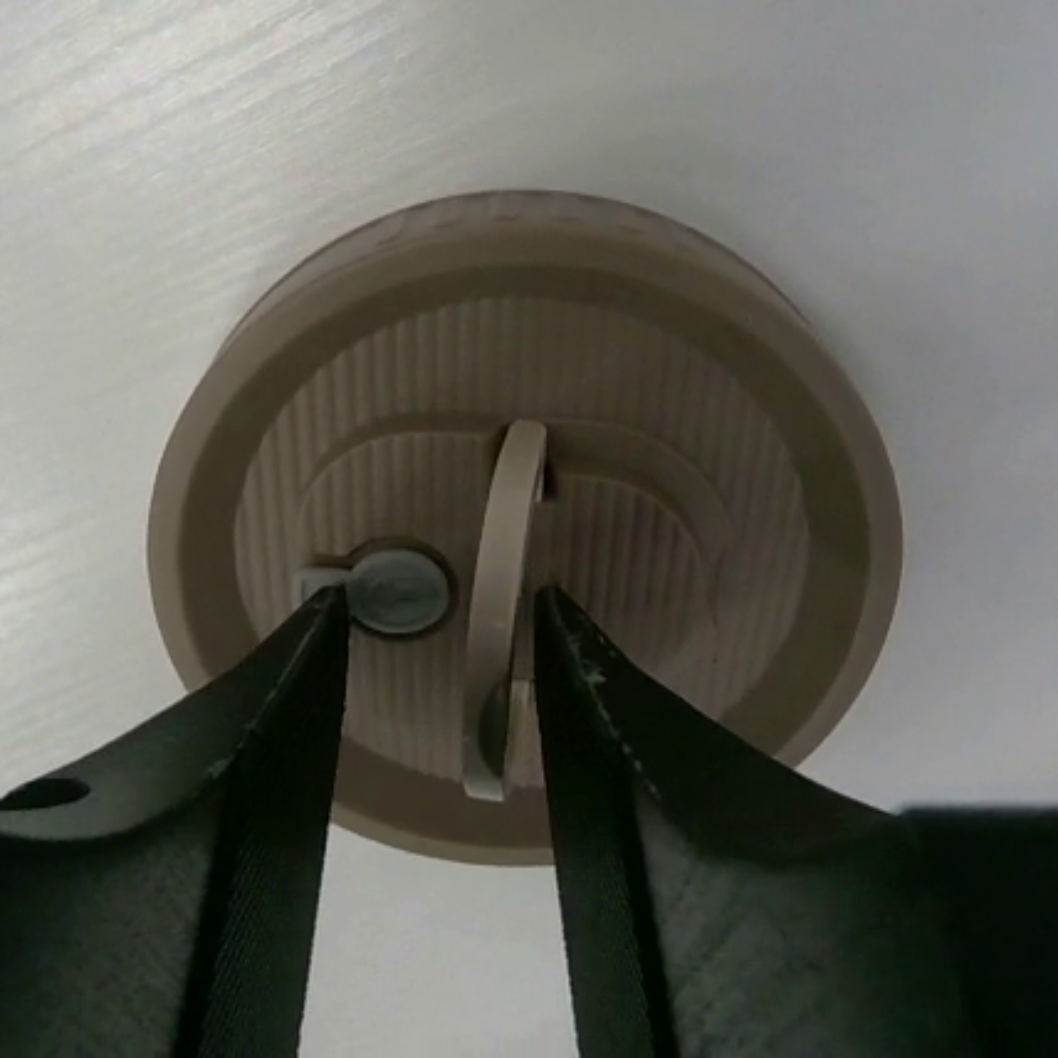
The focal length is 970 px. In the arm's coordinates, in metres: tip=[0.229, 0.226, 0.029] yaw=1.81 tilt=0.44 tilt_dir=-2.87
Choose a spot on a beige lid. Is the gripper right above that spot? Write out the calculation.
Beige lid: at (715, 515)
Spot straight below the gripper: (435, 595)
Offset right in the image ≈ 0.043 m
Offset up in the image ≈ 0.012 m
Image right, in the arm's axes = (cos(yaw), sin(yaw)) = (cos(1.81), sin(1.81)) = (-0.237, 0.972)
Image up, in the arm's axes = (-sin(yaw), cos(yaw)) = (-0.972, -0.237)
Move = offset right × image right + offset up × image up = 0.043 × (-0.237, 0.972) + 0.012 × (-0.972, -0.237) = (-0.022, 0.039) m
Target = tip + move = (0.229, 0.226) + (-0.022, 0.039) = (0.207, 0.265) m
Length of the move = √((-0.022)² + 0.039²) = 0.045 m
Lined up (within 0.02 m)? 0.045 ≥ 0.02, so no
